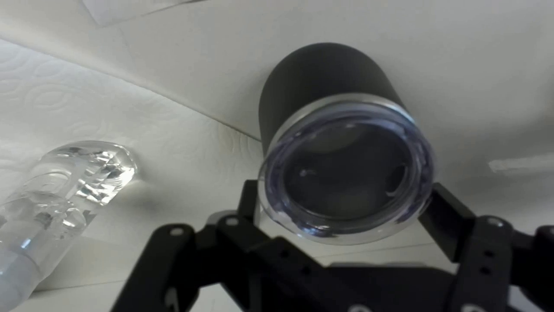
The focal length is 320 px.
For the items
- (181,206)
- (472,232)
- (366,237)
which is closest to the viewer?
(472,232)

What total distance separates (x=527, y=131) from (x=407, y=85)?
12.7cm

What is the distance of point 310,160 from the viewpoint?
15.3cm

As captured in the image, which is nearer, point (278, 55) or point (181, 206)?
point (278, 55)

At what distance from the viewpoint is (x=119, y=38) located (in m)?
0.23

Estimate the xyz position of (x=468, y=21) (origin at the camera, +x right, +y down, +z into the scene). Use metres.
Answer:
(0.136, -0.098, 0.228)

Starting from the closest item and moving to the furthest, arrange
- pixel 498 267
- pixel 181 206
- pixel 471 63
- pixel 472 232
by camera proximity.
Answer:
pixel 498 267
pixel 472 232
pixel 471 63
pixel 181 206

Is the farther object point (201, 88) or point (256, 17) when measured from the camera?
point (201, 88)

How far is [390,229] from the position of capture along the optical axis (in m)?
0.16

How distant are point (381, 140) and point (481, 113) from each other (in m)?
0.18

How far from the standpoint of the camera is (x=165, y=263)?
0.307 ft

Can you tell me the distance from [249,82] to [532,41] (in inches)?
8.44

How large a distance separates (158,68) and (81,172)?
0.342 ft

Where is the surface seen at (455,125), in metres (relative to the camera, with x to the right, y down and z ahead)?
(0.155, -0.028, 0.279)

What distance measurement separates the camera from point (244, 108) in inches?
10.33

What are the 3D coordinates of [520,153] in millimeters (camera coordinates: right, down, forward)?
(228, -4, 299)

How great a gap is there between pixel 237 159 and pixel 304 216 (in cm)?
13.6

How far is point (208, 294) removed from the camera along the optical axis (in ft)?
1.39

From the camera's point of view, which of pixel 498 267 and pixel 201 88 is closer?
pixel 498 267

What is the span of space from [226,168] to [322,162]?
0.506ft

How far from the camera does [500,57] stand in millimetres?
244

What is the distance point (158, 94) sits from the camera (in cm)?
25.3

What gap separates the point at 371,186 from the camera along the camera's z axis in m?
0.16
